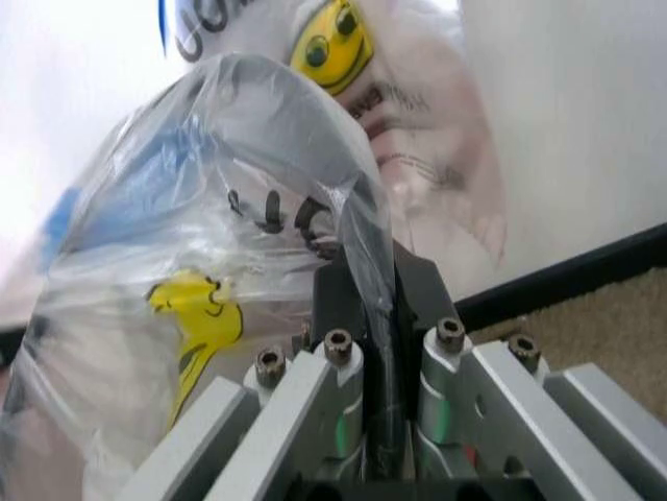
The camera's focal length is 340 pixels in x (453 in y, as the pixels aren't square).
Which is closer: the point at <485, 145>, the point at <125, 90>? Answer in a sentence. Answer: The point at <485, 145> and the point at <125, 90> differ in depth, and the closer of them is the point at <485, 145>.
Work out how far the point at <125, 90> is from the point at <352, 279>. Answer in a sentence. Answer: The real-world distance between the point at <125, 90> and the point at <352, 279> is approximately 397 mm.
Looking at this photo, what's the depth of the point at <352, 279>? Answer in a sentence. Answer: The range from the camera to the point at <352, 279> is 106 mm.
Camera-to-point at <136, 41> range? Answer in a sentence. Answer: Along the camera's viewing axis, the point at <136, 41> is 358 mm out.
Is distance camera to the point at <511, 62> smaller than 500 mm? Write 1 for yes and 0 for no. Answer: 1
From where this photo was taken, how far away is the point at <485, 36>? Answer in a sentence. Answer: The point at <485, 36> lies at roughly 317 mm from the camera.
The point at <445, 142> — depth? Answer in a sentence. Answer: Looking through the camera, the point at <445, 142> is about 285 mm away.
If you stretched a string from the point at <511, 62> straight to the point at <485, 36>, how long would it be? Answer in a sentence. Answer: Taking depth into account, the point at <511, 62> and the point at <485, 36> are 34 mm apart.
